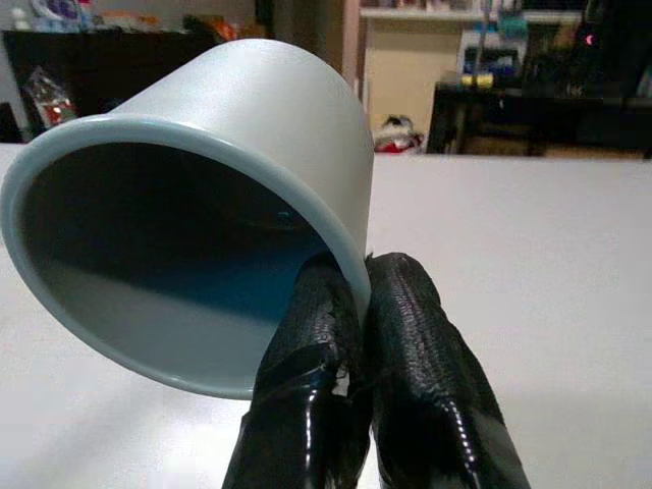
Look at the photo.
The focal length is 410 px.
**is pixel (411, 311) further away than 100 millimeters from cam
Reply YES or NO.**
NO.

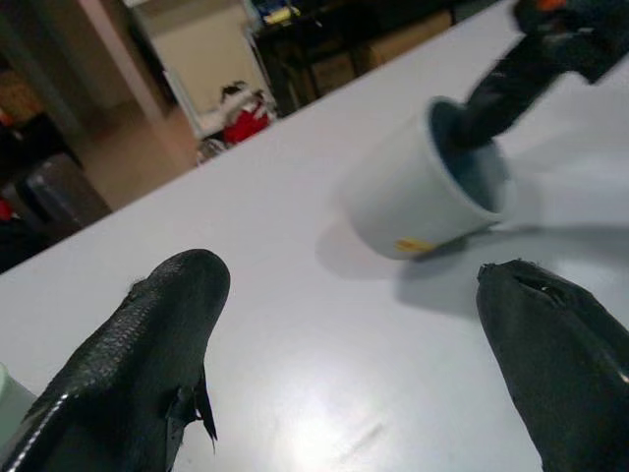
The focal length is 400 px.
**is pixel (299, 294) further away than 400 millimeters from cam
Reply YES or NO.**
NO.

